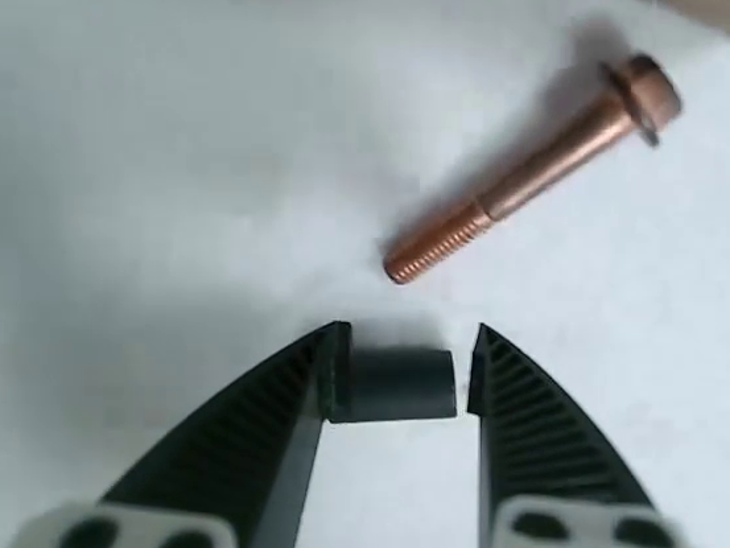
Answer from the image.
Checking: how far is the spot at pixel <188, 501> from my camera right now? Roughly is fine. Answer in a sentence.

Its depth is about 8 cm.

Do you think the short dark sleeve at <399, 386> or the spot at pixel <295, 355> is closer to the camera? Tell me briefly.

the spot at pixel <295, 355>

What's the range from the camera to the copper bolt at <536, 178>? Roughly is fine. Tell me briefly.

Looks like 14 cm.

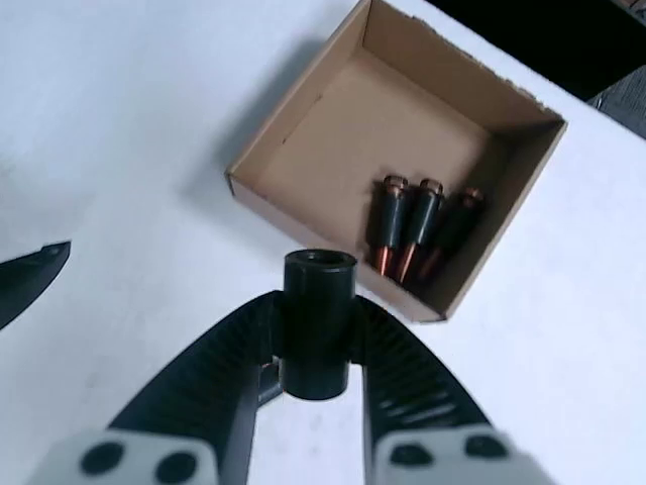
Checking: how far is the cardboard box at <344, 122> from my camera right now? Roughly is fine. Answer in a sentence.

Its depth is about 33 cm.

Do you think the spot at pixel <253, 104> or the black sleeve at <319, 273> is closer to the camera? Tell me briefly.

the black sleeve at <319, 273>

What's the range from the camera to the spot at pixel <538, 135>? Roughly is fine. Tell me briefly.

Looks like 31 cm.

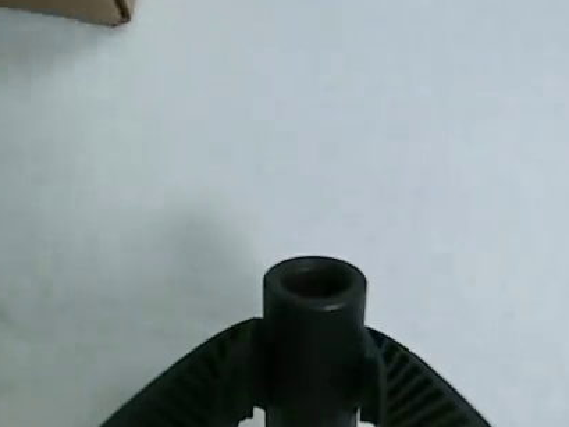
Checking: how far is the black sleeve at <313, 356> from my camera right now? Roughly is fine. Answer in a sentence.

Its depth is about 12 cm.

What's the range from the camera to the spot at pixel <245, 252>? Roughly is fine. Tell me briefly.

Looks like 18 cm.

